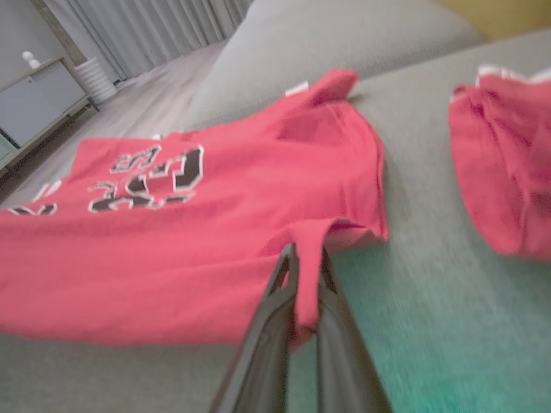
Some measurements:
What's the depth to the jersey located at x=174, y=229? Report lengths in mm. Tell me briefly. Close to 186 mm.
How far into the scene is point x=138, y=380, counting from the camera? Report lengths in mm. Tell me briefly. 131 mm from the camera.
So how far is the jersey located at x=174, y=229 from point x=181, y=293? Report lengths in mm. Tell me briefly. Around 60 mm, point to point.
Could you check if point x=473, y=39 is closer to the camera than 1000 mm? yes
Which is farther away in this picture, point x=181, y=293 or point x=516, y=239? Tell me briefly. point x=181, y=293
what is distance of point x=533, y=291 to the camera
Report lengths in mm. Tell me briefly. Around 97 mm.
